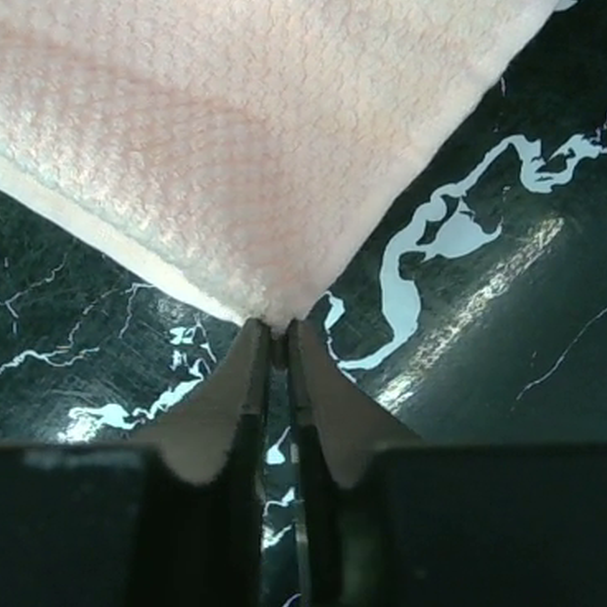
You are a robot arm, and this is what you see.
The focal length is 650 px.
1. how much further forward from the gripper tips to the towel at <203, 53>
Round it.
5 cm
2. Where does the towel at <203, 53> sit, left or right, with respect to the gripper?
left
